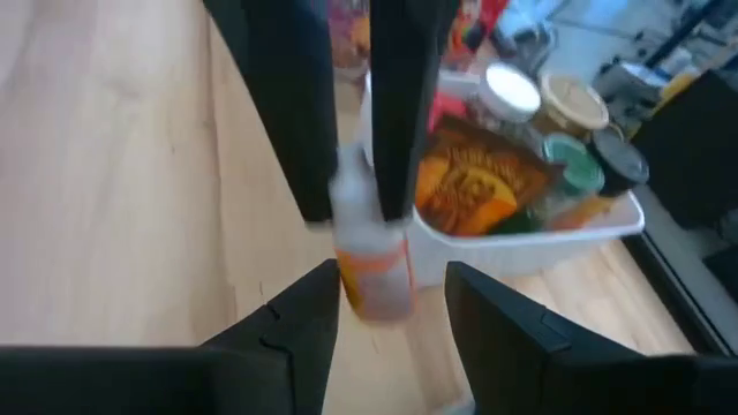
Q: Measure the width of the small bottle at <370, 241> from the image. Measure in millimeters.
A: I'd estimate 17 mm.
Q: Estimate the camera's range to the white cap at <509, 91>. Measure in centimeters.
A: About 26.2 cm from the camera.
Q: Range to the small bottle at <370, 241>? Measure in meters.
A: Close to 0.089 m.
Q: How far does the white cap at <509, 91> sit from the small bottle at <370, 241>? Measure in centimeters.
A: That's roughly 21.9 cm.
